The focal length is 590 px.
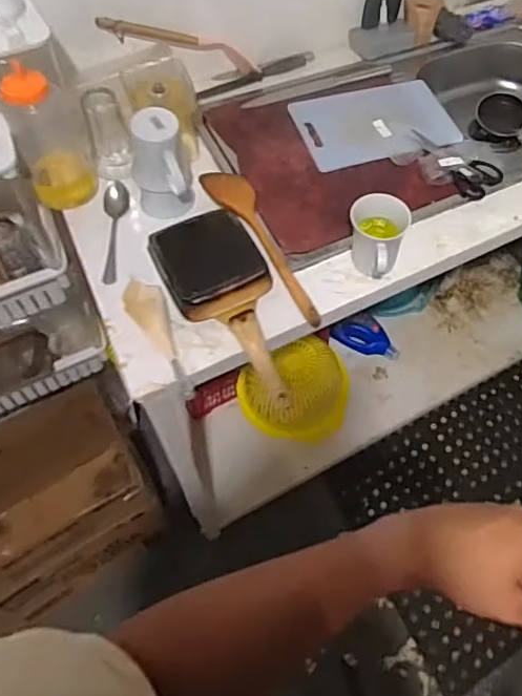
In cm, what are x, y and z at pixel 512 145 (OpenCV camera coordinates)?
(54.3, -43.9, 115.0)

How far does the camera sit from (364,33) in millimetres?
1129

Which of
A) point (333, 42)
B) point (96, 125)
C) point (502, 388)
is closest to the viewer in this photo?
point (96, 125)

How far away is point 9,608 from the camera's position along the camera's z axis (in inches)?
52.01

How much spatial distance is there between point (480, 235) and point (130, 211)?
581 mm

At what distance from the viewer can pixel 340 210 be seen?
95.3cm

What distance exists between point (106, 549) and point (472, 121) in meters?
1.195

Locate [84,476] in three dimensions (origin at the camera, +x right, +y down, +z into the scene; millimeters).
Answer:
(-401, 278, 1590)

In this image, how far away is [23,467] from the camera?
147.6 centimetres

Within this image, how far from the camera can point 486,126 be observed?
45.88 inches

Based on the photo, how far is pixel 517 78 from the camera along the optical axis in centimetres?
118.7

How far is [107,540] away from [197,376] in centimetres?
66.3

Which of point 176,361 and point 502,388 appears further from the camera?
point 502,388

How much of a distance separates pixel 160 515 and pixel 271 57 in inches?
39.34

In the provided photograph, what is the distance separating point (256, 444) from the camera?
4.966 ft

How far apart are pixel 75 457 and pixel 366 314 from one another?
0.789 meters

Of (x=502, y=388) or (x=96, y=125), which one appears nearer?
(x=96, y=125)

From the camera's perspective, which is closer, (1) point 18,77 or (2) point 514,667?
(1) point 18,77

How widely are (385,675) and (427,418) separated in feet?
1.848

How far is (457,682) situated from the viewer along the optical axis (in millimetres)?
1335

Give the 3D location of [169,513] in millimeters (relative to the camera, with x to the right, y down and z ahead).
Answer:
(-180, 336, 1428)

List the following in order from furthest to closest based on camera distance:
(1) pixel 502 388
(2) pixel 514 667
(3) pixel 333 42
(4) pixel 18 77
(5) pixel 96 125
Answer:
(1) pixel 502 388 > (2) pixel 514 667 > (3) pixel 333 42 > (5) pixel 96 125 > (4) pixel 18 77

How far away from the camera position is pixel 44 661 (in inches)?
13.99
